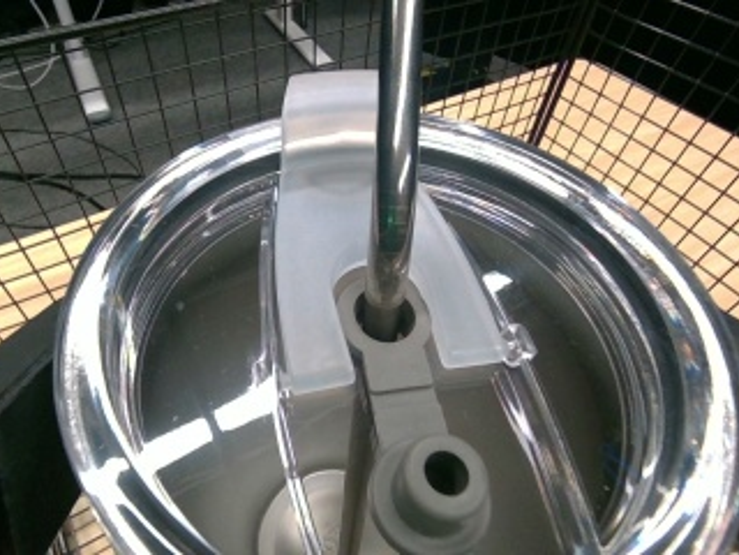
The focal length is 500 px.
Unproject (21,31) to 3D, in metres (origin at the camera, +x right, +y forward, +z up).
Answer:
(-1.192, 1.611, 0.846)

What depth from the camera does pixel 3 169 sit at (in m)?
1.244

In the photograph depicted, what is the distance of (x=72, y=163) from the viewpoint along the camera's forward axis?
1.303 meters

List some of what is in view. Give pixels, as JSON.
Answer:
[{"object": "metal straw", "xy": [396, 139]}]

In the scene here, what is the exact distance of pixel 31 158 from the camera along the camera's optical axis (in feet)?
4.256

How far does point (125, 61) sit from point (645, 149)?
174.4cm

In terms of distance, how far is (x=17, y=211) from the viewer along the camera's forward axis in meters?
1.174

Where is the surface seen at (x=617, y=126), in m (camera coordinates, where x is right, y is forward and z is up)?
(0.210, 0.445, 0.129)

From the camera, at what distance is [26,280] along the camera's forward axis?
0.920 feet

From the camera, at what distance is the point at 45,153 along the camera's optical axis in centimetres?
131.7

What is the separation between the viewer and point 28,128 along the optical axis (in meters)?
1.361

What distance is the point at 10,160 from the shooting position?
1.272 meters
